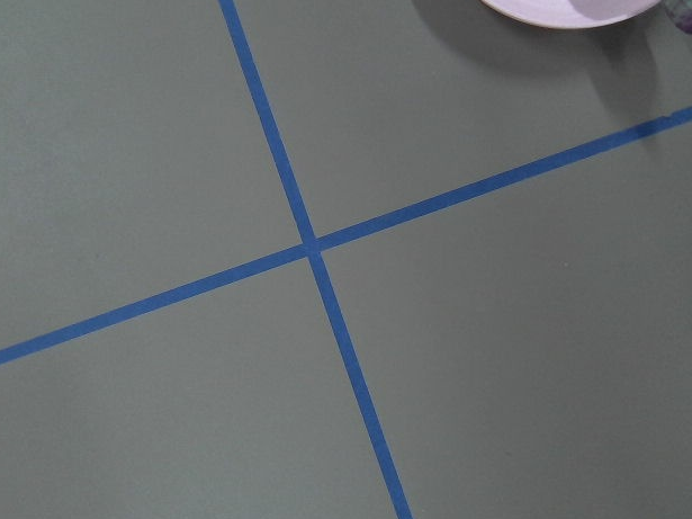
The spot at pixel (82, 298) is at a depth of 39 centimetres.
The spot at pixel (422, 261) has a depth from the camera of 38 centimetres.
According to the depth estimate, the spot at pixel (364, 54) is 38 centimetres from the camera.
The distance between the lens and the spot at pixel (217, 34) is 39 centimetres.
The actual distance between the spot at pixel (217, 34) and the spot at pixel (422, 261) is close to 23 centimetres.
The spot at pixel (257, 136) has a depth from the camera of 38 centimetres.
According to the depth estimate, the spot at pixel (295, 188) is 38 centimetres from the camera.
